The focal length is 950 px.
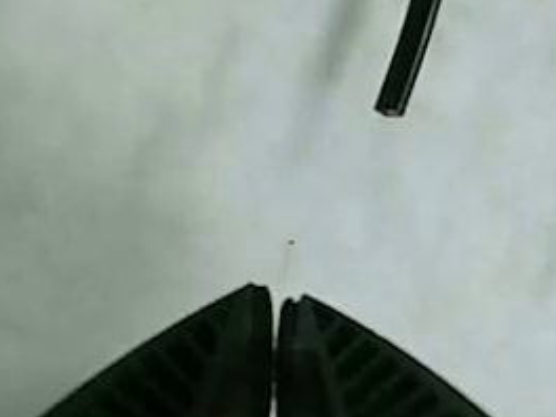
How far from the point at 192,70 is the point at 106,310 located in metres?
0.044

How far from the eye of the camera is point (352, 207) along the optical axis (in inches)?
6.70

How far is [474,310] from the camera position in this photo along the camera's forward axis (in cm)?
17.2

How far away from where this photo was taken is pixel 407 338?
170 millimetres

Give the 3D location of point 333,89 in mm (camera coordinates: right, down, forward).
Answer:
(10, -21, 172)

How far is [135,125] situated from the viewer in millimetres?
166

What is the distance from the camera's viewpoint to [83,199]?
164mm

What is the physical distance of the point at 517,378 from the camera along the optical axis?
17.1cm

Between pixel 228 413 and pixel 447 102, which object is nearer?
pixel 228 413

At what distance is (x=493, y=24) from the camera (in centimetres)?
17.7

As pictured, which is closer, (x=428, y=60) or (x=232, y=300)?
(x=232, y=300)

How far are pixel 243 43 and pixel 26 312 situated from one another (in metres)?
0.060

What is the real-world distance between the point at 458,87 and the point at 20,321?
88mm

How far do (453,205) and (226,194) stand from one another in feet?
0.136

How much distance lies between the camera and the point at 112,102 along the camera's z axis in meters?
0.166

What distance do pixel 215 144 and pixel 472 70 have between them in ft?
0.163

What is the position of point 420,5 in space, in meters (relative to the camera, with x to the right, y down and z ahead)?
(0.023, -0.034, 0.156)

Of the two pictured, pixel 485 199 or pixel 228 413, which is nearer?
pixel 228 413

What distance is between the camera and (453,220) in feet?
0.566

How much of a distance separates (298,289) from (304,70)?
1.54 inches

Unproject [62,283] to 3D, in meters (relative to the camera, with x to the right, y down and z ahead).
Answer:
(-0.036, 0.013, 0.162)
